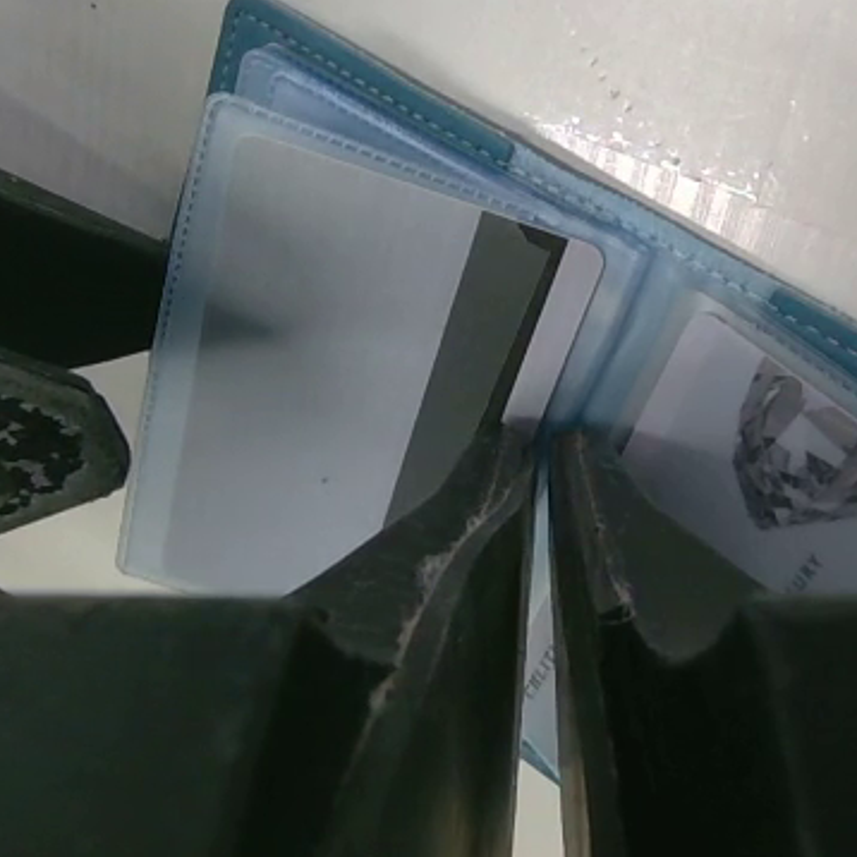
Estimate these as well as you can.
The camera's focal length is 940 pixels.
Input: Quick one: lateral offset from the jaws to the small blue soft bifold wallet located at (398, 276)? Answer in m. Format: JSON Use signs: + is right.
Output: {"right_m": -0.022}
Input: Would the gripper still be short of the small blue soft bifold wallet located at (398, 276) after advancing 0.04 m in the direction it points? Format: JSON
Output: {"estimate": false}
